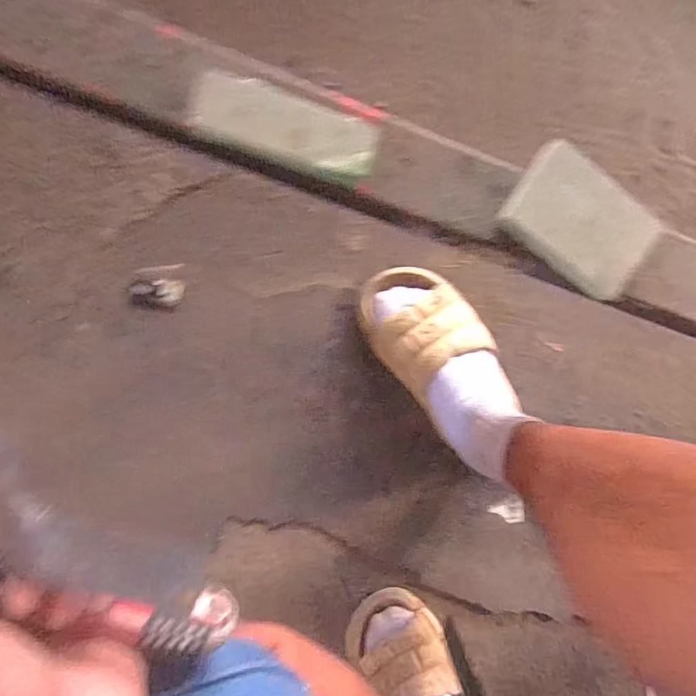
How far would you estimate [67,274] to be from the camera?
19.09 inches

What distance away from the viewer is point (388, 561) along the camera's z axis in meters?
0.55

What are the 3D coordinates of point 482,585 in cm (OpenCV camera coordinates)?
(16.3, 28.8, 54.3)

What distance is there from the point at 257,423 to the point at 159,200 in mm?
274

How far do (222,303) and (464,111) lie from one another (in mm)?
351

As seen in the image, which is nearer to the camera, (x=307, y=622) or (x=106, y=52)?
(x=106, y=52)

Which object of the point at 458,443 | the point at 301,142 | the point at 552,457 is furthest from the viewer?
the point at 458,443

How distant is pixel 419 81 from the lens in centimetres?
51.2

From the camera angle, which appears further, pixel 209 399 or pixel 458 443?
pixel 209 399

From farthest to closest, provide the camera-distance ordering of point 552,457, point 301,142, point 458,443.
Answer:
point 458,443 → point 552,457 → point 301,142

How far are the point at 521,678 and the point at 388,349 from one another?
0.48 meters

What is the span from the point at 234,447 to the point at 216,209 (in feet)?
0.90

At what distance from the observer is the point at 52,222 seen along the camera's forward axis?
480 millimetres

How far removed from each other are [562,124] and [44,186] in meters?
0.58

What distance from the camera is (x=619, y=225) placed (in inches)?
12.51

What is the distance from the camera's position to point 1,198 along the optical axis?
18.56 inches

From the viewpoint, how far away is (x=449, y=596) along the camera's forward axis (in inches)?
21.73

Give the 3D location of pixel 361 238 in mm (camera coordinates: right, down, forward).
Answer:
(15, -124, 510)

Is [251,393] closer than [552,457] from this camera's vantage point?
No

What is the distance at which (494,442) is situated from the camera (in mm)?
397

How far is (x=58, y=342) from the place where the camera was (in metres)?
0.48

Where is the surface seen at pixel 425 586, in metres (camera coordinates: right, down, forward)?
(0.095, 0.293, 0.551)

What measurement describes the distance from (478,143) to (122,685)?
1.804 feet
